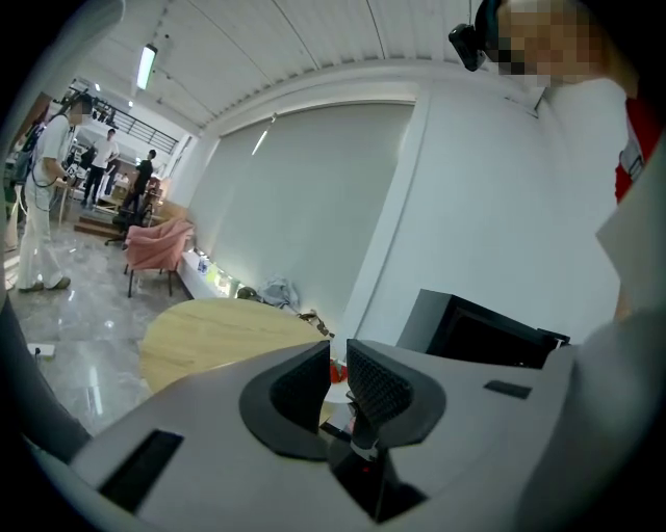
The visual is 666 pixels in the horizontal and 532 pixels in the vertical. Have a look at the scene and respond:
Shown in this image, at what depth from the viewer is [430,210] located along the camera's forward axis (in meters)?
0.66

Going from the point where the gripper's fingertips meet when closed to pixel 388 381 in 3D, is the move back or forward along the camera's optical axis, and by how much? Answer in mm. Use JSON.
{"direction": "back", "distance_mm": 44}

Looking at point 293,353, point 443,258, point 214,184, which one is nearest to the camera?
point 293,353

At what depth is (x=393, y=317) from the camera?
0.68m

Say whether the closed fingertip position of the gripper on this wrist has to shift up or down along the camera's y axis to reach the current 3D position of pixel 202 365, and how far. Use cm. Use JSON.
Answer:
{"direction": "down", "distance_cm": 17.4}

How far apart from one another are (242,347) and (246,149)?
2397mm

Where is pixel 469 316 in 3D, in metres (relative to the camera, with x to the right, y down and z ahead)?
(0.280, 0.108, 0.262)

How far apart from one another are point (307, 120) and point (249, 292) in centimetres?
182.9

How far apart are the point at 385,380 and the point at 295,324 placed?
61.6 cm

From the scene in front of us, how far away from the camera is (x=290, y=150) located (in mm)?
1314

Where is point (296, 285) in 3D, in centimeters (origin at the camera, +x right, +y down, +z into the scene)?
(-28.0, 14.8, 110.4)

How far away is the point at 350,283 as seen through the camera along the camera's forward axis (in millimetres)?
954

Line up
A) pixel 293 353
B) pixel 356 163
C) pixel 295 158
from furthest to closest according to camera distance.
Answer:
pixel 295 158 > pixel 356 163 > pixel 293 353

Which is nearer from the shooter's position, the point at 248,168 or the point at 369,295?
the point at 369,295

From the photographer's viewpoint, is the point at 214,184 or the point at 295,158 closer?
the point at 295,158

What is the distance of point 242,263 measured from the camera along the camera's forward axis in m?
1.33

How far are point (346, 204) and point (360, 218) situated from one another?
6.06 inches

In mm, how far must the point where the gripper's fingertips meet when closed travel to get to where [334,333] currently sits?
919

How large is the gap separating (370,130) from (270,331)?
149.6cm

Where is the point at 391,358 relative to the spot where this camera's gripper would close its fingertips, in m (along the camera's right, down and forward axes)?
(0.024, 0.000, -0.031)

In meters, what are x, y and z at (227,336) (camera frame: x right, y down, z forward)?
(-0.316, 0.211, 0.387)

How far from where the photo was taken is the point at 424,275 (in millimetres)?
646

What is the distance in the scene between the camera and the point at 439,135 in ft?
2.18

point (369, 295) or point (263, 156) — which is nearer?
point (369, 295)

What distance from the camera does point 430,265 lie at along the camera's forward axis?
641 mm

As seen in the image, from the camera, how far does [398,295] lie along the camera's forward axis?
68.0 cm

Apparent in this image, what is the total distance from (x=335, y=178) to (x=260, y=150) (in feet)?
4.00
